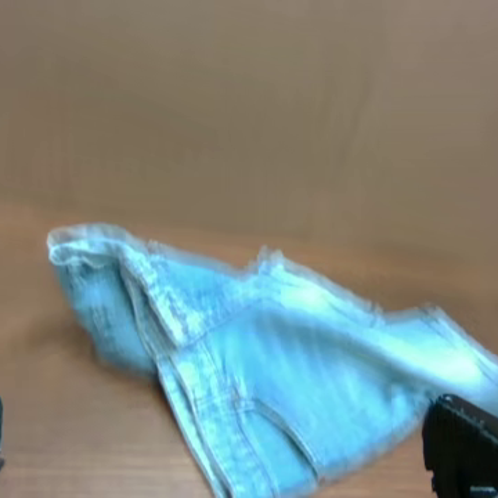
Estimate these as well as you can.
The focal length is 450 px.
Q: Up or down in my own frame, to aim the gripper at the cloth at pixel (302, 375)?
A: down
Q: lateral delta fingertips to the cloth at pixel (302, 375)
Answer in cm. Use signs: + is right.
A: 10.0
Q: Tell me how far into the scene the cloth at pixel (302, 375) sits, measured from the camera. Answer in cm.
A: 51.4
